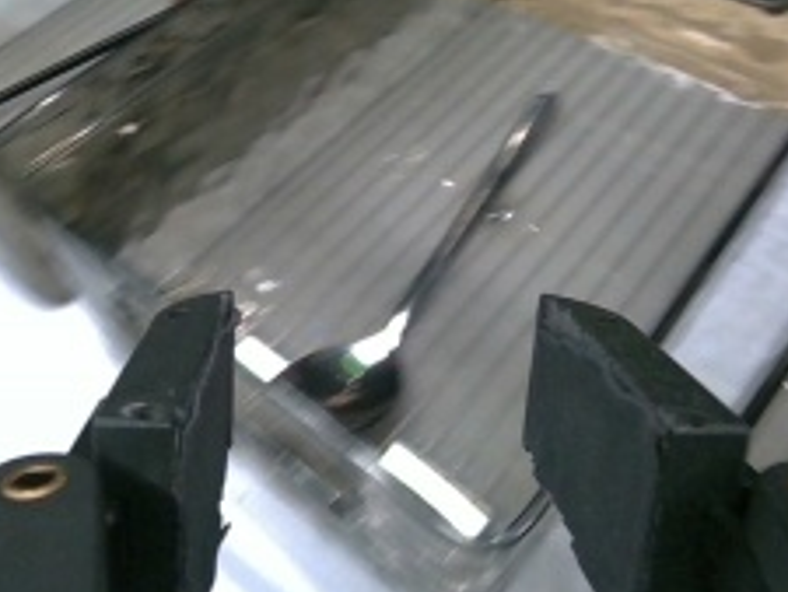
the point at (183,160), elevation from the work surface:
3 cm
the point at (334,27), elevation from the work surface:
3 cm
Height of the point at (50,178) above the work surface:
6 cm
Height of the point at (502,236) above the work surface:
0 cm
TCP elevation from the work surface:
12 cm
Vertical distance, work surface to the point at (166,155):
3 cm
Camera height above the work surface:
21 cm
